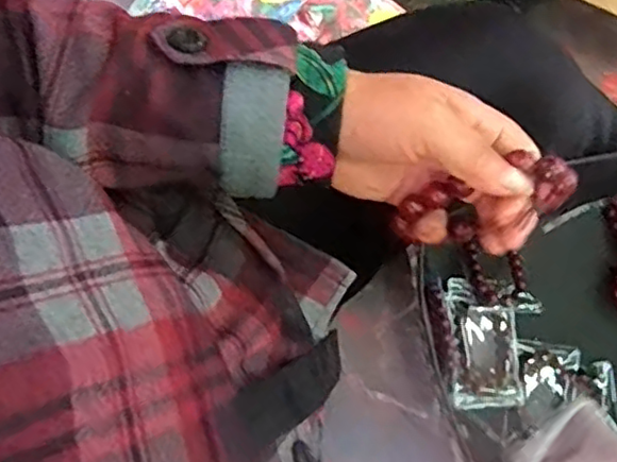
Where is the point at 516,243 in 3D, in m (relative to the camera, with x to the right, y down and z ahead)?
(0.105, 0.005, 0.337)

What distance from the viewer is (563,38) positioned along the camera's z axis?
2.793 feet

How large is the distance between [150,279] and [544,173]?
19.0 cm

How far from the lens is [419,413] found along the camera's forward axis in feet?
2.632

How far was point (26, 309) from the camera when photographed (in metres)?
0.226

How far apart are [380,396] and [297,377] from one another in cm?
44.1

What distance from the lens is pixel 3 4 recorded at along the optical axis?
1.016 ft

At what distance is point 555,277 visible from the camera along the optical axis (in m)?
0.802

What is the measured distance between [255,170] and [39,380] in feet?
0.495

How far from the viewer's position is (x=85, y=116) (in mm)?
312

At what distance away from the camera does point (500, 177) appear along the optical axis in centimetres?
31.1

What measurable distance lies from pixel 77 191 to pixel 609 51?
2.615 feet

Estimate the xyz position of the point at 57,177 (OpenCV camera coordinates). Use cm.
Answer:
(-9.6, -2.2, 26.0)

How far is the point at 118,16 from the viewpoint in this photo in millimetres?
321

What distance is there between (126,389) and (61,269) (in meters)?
0.048

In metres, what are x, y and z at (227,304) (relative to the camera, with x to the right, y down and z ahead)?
(-0.043, 0.037, 0.365)

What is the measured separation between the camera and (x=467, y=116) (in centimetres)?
32.1
